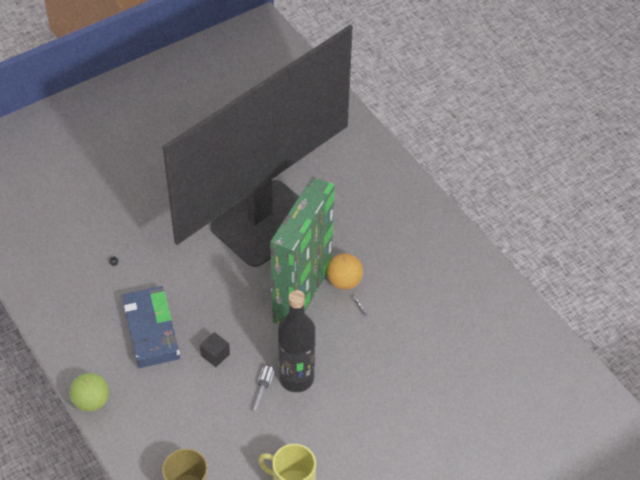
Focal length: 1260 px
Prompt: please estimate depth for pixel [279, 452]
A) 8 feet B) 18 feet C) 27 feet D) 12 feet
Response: A

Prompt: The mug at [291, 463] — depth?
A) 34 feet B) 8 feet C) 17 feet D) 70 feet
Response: B

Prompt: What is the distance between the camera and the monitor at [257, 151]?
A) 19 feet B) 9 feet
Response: B

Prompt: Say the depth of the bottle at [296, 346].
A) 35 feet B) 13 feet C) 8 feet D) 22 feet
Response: C

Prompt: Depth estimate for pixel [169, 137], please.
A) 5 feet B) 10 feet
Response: B

